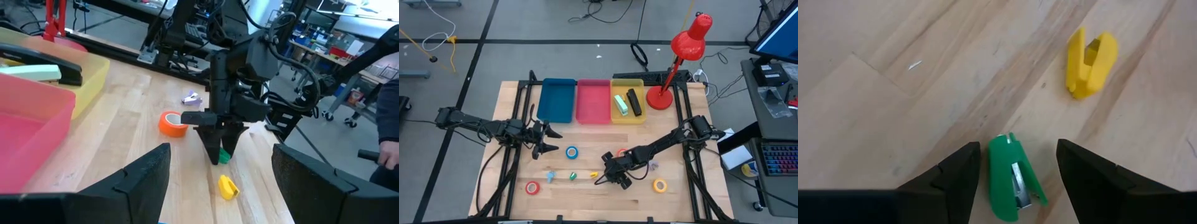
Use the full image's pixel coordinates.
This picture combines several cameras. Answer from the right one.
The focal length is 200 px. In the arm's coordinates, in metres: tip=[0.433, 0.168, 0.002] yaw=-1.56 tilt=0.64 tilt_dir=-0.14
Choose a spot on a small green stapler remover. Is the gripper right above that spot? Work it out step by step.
Small green stapler remover: pixel (1012, 177)
Spot straight below the gripper: (1017, 147)
Error right in the picture ≈ -0.005 m
Error up in the picture ≈ -0.015 m
Picture right, in the arm's axes = (cos(yaw), sin(yaw)) = (cos(-1.56), sin(-1.56)) = (0.011, -1.000)
Picture up, in the arm's axes = (-sin(yaw), cos(yaw)) = (1.000, 0.011)
Move = error right · picture right + error up · picture up = -0.005 · (0.011, -1.000) + (-0.015) · (1.000, 0.011) = (-0.015, 0.005) m
Target = tip + move = (0.433, 0.168) + (-0.015, 0.005) = (0.418, 0.173) m
Length of the move = √((-0.015)² + 0.005²) = 0.016 m
Lined up (within 0.02 m)? 0.016 < 0.02, so yes
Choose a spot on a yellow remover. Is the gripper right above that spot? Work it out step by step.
Yellow remover: pixel (1089, 62)
Spot straight below the gripper: (1017, 147)
Error right in the picture ≈ 0.041 m
Error up in the picture ≈ 0.048 m
Picture right, in the arm's axes = (cos(yaw), sin(yaw)) = (cos(-1.56), sin(-1.56)) = (0.011, -1.000)
Picture up, in the arm's axes = (-sin(yaw), cos(yaw)) = (1.000, 0.011)
Move = error right · picture right + error up · picture up = 0.041 · (0.011, -1.000) + 0.048 · (1.000, 0.011) = (0.048, -0.040) m
Target = tip + move = (0.433, 0.168) + (0.048, -0.040) = (0.481, 0.128) m
Length of the move = √(0.048² + (-0.040)²) = 0.062 m
Lined up (within 0.02 m)? 0.062 ≥ 0.02, so no
